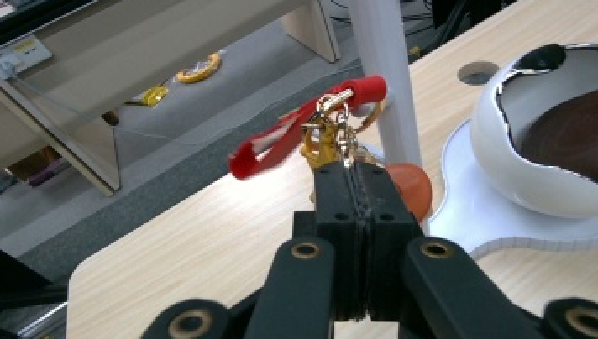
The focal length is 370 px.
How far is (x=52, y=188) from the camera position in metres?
1.85

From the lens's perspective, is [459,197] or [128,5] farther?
[128,5]

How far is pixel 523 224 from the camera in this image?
0.924 feet

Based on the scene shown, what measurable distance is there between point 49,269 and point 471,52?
1663 millimetres

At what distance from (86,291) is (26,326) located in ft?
3.71

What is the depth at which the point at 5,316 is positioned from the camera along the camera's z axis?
1304 mm

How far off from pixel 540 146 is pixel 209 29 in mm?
1424

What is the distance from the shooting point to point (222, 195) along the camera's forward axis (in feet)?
1.46

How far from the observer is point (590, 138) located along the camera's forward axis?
9.27 inches

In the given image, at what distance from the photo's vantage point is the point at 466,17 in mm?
1425

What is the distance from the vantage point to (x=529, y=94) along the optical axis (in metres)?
0.29

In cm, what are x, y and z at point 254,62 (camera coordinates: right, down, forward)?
(-25.2, -61.1, 209.9)

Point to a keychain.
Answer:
[333, 123]

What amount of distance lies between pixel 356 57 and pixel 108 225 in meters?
1.35

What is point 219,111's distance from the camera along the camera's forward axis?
1862 millimetres

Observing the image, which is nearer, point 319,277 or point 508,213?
point 319,277

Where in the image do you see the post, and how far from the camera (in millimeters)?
(380, 57), 156 millimeters

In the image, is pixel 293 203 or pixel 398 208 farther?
pixel 293 203

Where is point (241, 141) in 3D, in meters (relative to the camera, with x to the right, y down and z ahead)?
(-0.254, -0.123, 1.633)
